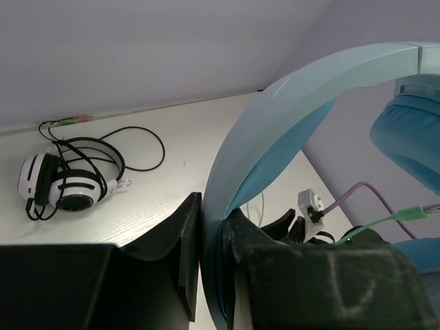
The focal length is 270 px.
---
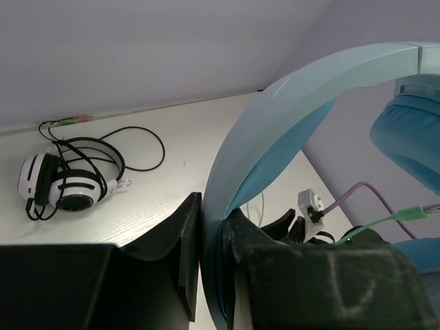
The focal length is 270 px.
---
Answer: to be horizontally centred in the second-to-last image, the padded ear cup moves right.
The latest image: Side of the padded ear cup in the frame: left.
